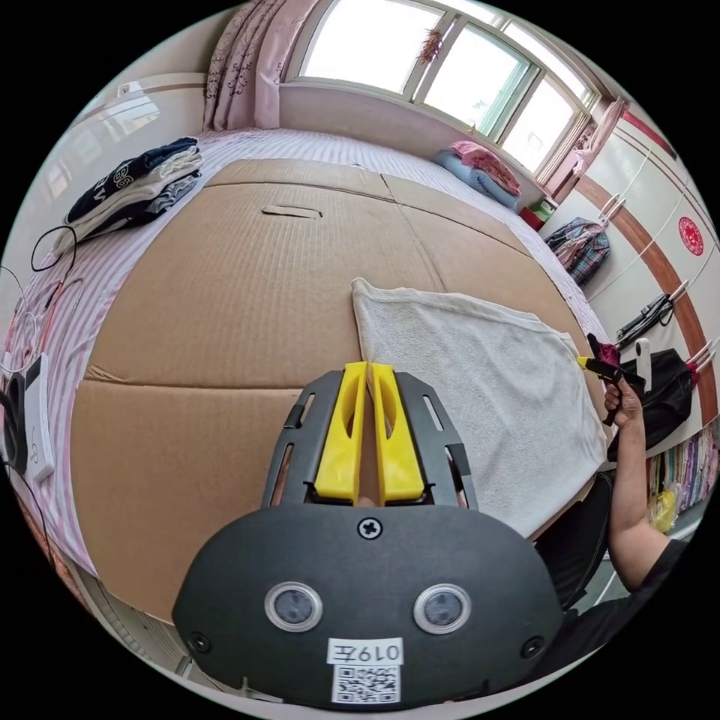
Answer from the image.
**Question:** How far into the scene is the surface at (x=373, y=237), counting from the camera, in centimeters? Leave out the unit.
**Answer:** 45.7

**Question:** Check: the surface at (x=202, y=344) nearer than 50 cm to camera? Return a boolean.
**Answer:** True

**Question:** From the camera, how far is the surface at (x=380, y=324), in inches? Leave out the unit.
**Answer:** 12.5

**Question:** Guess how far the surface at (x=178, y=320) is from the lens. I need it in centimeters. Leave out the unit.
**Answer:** 24.0

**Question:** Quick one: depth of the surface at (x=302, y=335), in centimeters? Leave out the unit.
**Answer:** 28.9

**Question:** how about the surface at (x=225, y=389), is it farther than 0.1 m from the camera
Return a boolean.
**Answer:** True

